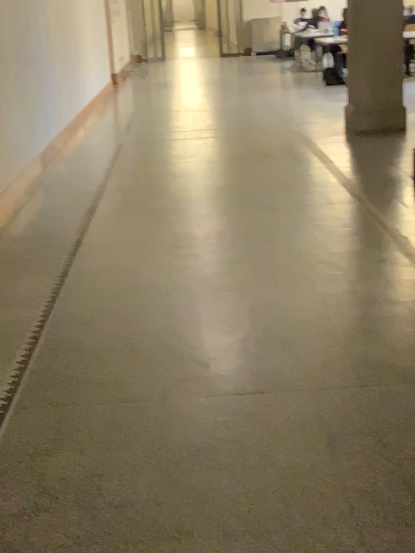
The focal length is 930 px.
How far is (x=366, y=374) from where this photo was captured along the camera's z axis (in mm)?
3851

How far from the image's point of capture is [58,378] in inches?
157

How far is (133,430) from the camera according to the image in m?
3.48

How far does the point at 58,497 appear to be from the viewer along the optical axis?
9.96ft

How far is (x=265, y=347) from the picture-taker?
4.21m

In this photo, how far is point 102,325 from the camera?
459cm

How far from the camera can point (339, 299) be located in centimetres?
476

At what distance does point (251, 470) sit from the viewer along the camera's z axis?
314 cm

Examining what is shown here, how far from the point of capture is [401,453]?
3.18 m
